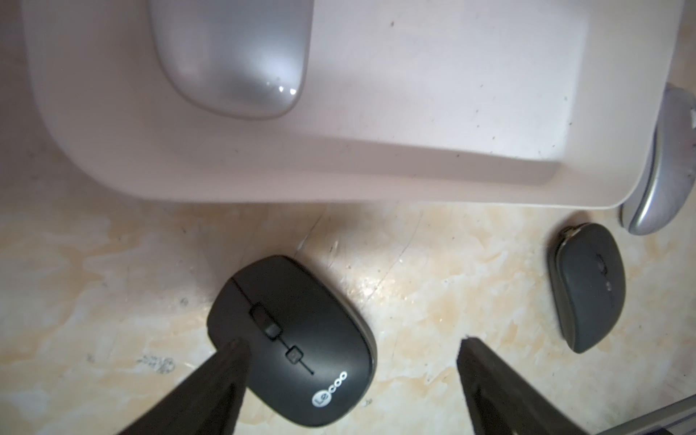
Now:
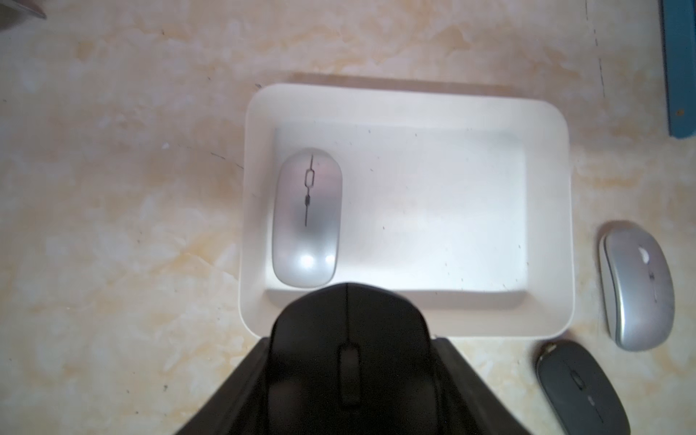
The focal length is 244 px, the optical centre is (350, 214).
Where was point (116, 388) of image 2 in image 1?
out of view
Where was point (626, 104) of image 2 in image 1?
out of view
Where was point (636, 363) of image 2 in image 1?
[630, 249]
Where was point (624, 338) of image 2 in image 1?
[641, 221]
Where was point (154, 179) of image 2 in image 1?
out of view
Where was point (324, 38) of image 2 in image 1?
out of view
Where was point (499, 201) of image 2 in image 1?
[558, 21]
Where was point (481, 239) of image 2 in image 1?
[526, 79]
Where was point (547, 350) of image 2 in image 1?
[569, 235]
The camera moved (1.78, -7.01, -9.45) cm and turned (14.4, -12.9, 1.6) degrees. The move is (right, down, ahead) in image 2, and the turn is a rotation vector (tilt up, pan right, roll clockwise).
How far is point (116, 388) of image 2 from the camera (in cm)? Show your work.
In image 1: out of view, so can't triangulate
Estimated depth ≈ 20.9 cm
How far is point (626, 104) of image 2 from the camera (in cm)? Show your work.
In image 1: out of view, so can't triangulate
Estimated depth ≈ 26.2 cm
